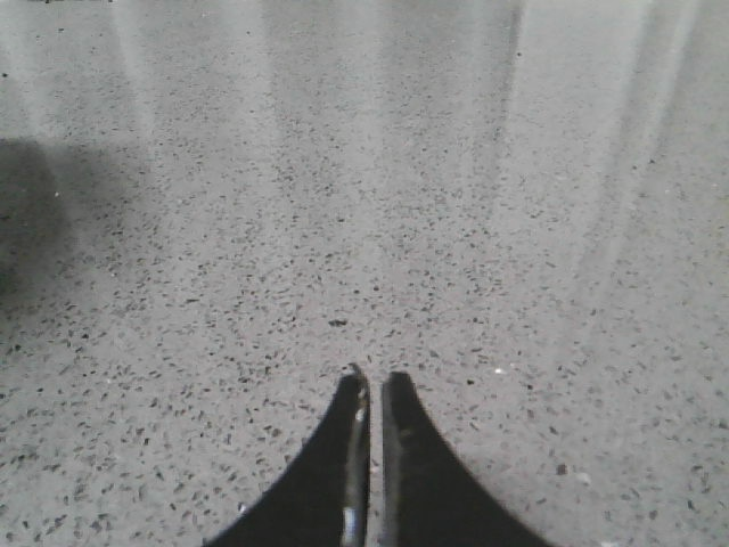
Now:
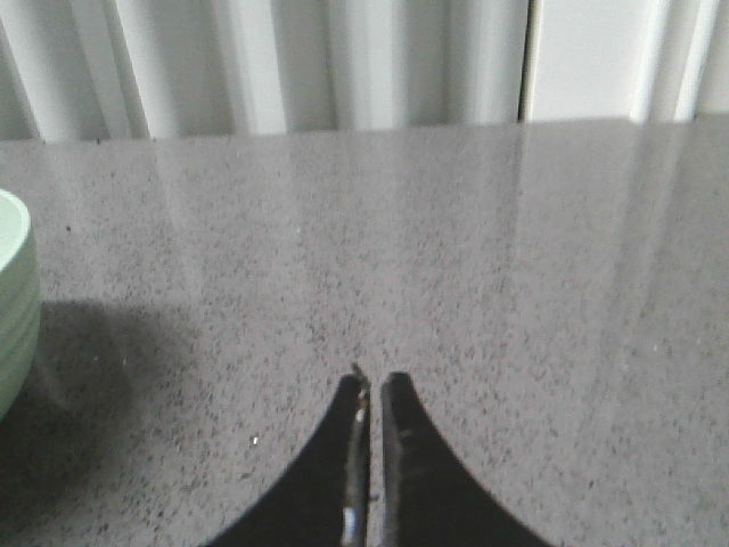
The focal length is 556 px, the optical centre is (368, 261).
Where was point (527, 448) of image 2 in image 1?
[522, 276]
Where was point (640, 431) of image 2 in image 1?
[651, 262]
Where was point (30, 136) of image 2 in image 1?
out of view
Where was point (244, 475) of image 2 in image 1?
[191, 299]
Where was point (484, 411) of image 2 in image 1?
[473, 244]
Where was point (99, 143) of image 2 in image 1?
[48, 3]
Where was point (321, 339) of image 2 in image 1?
[289, 177]
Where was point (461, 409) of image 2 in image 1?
[447, 241]
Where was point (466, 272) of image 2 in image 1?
[457, 121]
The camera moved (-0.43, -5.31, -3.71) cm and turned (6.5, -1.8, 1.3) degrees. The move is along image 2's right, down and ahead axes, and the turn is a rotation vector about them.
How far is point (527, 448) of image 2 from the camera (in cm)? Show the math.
In image 1: (522, 276)
Lens distortion: small
With the camera's turn undone = (522, 276) rotated by (-6.5, 1.8, -1.3) degrees = (544, 336)
Shift in y = 336 - 448 = -112 px
Pixels from centre = 336 - 261 = 75 px
Depth = (focal length * move down - pixels from centre * move ahead) / shift = (556 * (-5.31) - 75 * (-3.71)) / (-112) = (-2952.36 - (-278.25)) / (-112) = -2674.11 / (-112) = 23.9 cm
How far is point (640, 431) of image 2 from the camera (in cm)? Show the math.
In image 1: (651, 262)
Lens distortion: small
With the camera's turn undone = (651, 262) rotated by (-6.5, 1.8, -1.3) degrees = (676, 319)
Shift in y = 319 - 431 = -112 px
Pixels from centre = 319 - 261 = 58 px
Depth = (focal length * move down - pixels from centre * move ahead) / shift = (556 * (-5.31) - 58 * (-3.71)) / (-112) = (-2952.36 - (-215.18)) / (-112) = -2737.18 / (-112) = 24.4 cm
